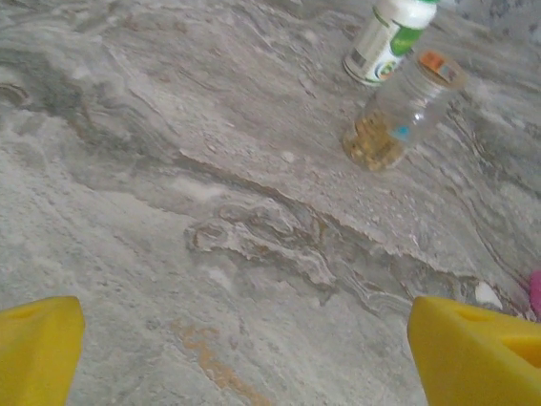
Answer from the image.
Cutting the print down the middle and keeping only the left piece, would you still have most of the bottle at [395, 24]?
No
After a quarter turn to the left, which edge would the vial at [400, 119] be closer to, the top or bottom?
Top
